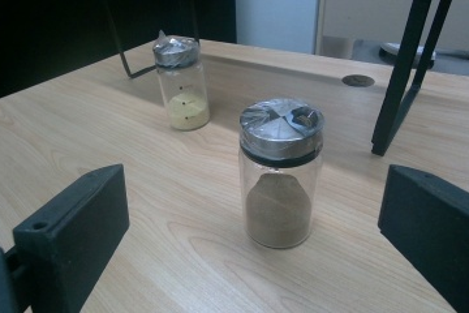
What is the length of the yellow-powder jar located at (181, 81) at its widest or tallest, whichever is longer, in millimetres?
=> 130 mm
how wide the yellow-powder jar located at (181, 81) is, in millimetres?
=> 66 mm
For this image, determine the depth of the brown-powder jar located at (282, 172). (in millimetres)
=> 198 mm
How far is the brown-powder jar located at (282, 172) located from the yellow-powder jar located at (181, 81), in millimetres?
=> 236 mm
